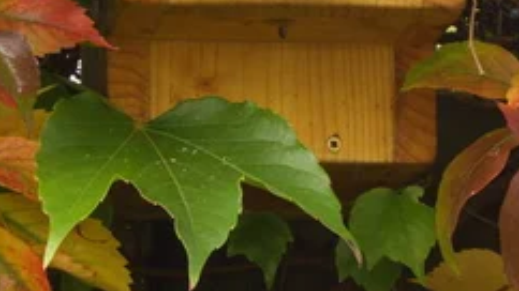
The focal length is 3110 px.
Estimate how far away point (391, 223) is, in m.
1.69
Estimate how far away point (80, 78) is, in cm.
176.7
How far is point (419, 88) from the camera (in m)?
1.68
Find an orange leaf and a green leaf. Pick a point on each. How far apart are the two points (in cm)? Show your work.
Orange leaf: at (1, 274), depth: about 154.4 cm
Green leaf: at (176, 167), depth: about 154.1 cm
Difference in the image plane: about 10.3 cm
Depth difference = 154.4 - 154.1 = 0.3 cm
Straight-line distance = sqrt(difference in the image plane^2 + depth difference^2) = sqrt(10.3^2 + 0.3^2) = 10.3 cm
